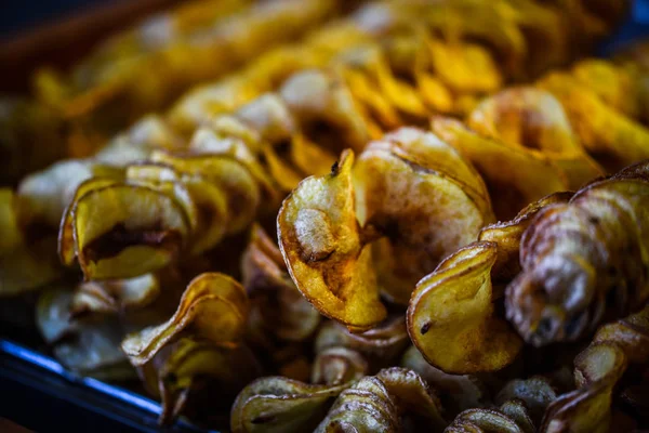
Estimate the camera's range to the curled potato chip located at <329, 248>.
It's 28.8 centimetres away.

